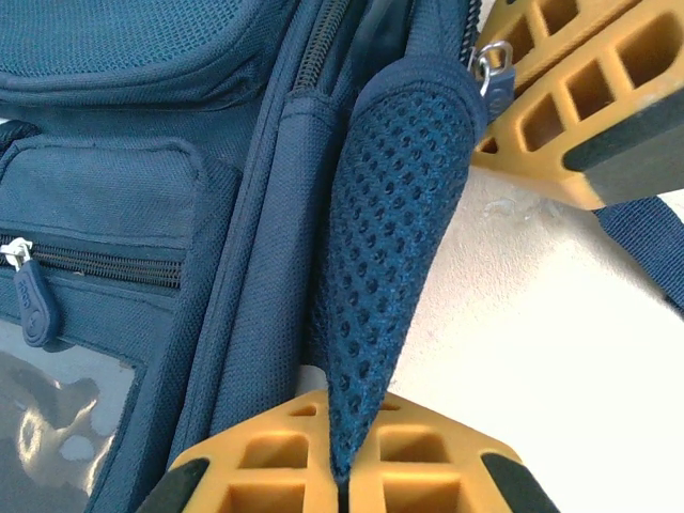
distance camera to point <378, 59> = 10 cm
point <300, 128> camera distance = 10 cm
point <417, 377> distance from lens = 18 cm
viewer distance to point <289, 398> = 9 cm
